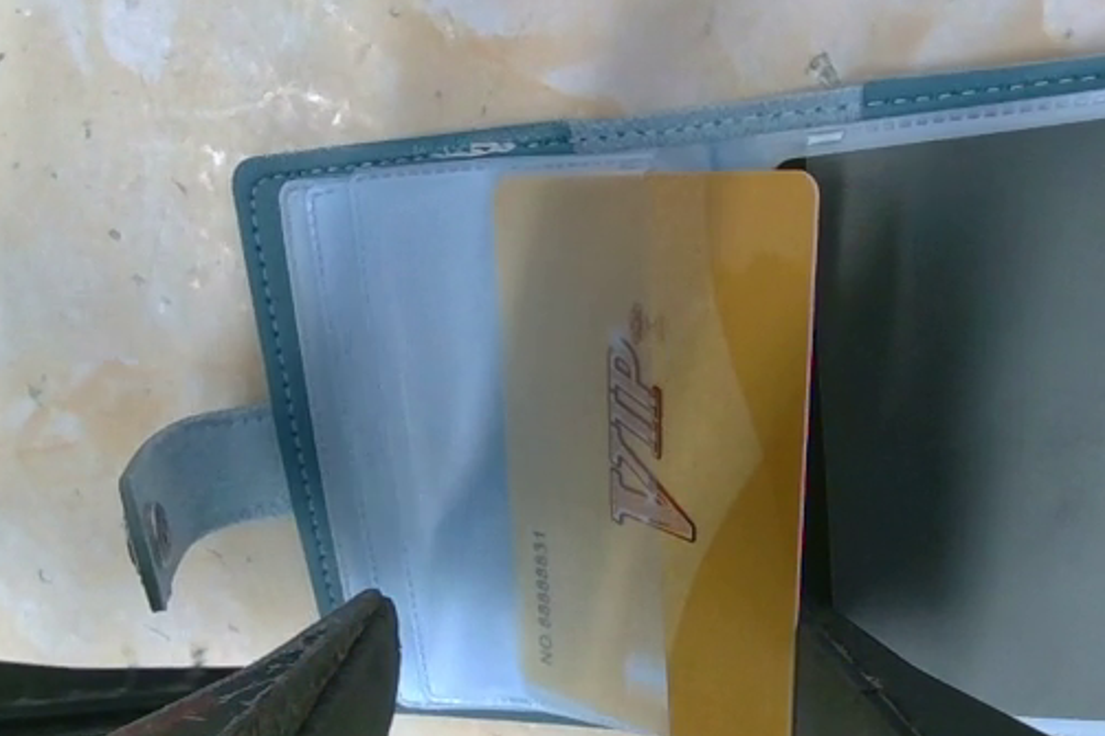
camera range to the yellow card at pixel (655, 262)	13 centimetres
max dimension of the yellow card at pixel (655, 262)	8 centimetres
